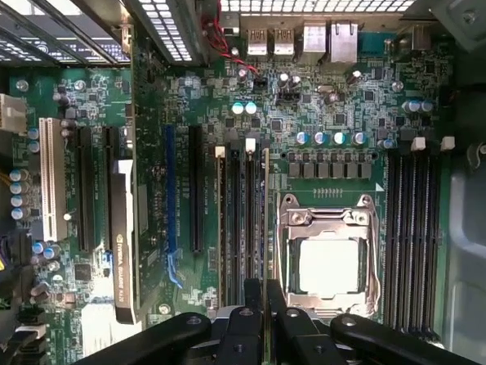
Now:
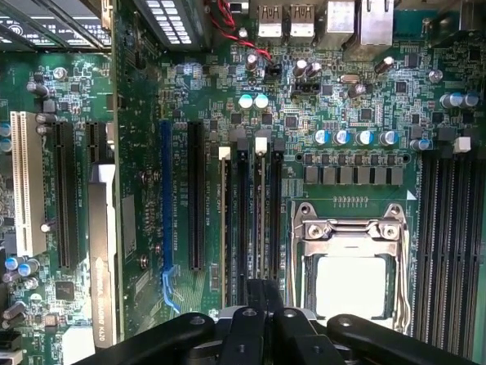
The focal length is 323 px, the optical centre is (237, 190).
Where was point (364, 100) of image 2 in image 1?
[338, 106]
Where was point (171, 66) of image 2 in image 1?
[174, 79]
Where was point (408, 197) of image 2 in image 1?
[377, 189]
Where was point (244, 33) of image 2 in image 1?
[236, 52]
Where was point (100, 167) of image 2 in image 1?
[119, 162]
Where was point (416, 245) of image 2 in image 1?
[384, 230]
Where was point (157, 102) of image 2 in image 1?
[163, 109]
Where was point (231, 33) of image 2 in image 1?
[225, 52]
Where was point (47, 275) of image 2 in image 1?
[67, 258]
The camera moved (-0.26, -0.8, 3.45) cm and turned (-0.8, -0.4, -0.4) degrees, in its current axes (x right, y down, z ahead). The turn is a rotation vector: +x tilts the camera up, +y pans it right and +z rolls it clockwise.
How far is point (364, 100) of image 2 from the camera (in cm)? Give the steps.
In image 1: (338, 106)
Lens distortion: small
With the camera's turn undone = (338, 106) rotated by (0.8, 0.4, 0.4) degrees = (341, 102)
Parallax in x = 341 - 364 = -23 px
Pixels from centre = 341 - 237 = 104 px
Depth = (focal length * move right - pixels from centre * move ahead) / parallax = (323 * (-0.26) - 104 * 3.45) / (-23) = (-83.98 - 358.8) / (-23) = -442.78 / (-23) = 19.3 cm
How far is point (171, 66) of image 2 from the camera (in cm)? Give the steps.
In image 1: (174, 79)
Lens distortion: small
With the camera's turn undone = (174, 79) rotated by (0.8, 0.4, 0.4) degrees = (177, 74)
Parallax in y = 74 - 66 = 8 px, too small to triangulate
Depth by eye ~ 19.5 cm
